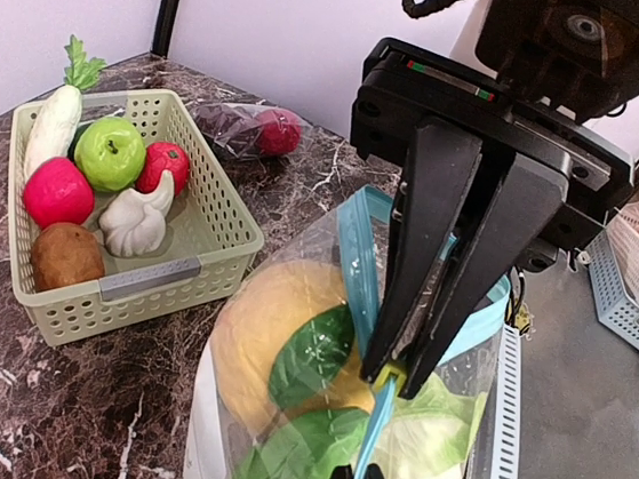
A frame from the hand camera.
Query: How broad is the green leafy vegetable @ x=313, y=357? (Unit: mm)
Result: Roughly 19 mm
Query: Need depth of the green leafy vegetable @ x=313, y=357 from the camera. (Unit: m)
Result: Roughly 0.124 m
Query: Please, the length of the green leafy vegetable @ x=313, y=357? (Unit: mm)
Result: Roughly 38 mm
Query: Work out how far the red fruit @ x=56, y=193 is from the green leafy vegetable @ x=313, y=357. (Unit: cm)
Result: Roughly 32.0 cm
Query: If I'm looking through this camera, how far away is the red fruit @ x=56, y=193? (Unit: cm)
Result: Roughly 28.7 cm
